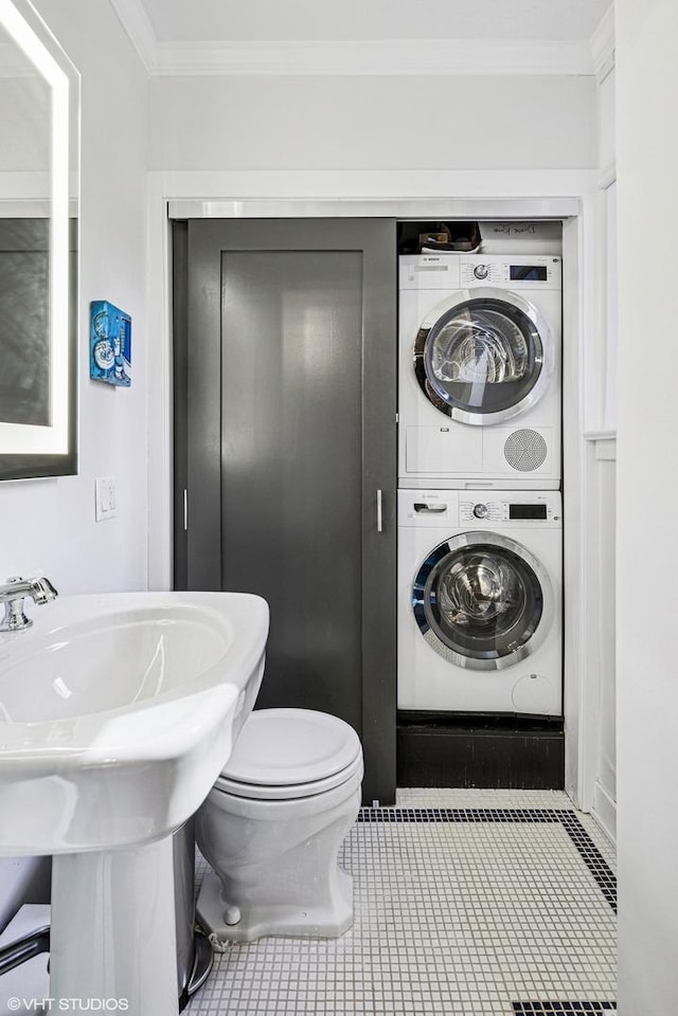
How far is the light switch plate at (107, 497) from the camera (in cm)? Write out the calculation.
Edges: (105, 477), (105, 520)
Real size ≈ 12.8 cm
Size in pixels = 520 - 477 = 43 px
Focal length ≈ 610 px
Distance = focal length * real size / size in pixels = 610 * 12.8 / 43 = 181.6 cm
